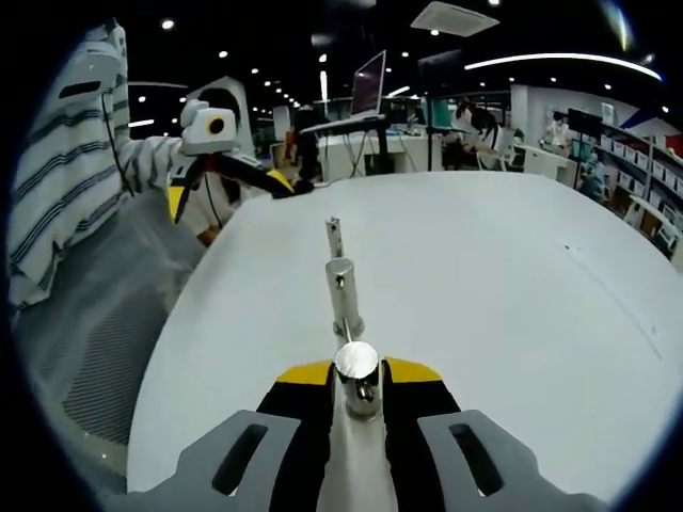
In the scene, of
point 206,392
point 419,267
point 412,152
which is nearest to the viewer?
point 206,392

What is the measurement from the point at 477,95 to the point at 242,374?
6.31m

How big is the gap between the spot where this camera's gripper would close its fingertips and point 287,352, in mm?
74

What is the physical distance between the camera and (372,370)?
96mm

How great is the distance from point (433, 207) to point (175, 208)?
1.295 feet

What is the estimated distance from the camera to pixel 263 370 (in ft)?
0.51

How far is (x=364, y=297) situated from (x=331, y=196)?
1.099 ft

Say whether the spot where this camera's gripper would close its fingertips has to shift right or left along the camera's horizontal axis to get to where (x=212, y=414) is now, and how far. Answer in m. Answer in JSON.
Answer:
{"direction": "left", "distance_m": 0.111}

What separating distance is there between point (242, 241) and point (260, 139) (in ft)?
18.18

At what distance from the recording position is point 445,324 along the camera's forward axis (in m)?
0.18

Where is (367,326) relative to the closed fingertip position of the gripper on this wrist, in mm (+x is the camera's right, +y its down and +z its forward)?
(9, -6, 63)

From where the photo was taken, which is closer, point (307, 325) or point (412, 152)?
point (307, 325)

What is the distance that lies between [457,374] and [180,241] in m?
0.43

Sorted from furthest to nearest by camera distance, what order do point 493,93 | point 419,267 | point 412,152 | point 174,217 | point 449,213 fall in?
point 493,93 > point 412,152 > point 449,213 > point 419,267 > point 174,217

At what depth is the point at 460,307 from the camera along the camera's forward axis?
191 millimetres

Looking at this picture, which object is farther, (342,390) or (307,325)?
(307,325)

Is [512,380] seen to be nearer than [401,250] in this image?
Yes

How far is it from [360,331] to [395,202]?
1.017 feet

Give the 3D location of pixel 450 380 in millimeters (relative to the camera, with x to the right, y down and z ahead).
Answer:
(71, 85, 135)

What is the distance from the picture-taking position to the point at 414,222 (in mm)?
344

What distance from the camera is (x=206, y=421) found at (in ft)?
0.37

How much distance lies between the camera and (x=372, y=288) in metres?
0.23

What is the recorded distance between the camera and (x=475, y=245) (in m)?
0.27

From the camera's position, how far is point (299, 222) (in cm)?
39.0

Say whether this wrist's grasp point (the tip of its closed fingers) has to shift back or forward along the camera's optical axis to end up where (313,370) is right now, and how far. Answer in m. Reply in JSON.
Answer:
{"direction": "back", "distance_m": 0.029}

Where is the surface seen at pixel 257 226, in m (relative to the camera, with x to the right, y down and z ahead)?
(-0.179, -0.066, 0.401)

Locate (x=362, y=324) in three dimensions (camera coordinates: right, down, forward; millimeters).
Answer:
(9, 53, 185)
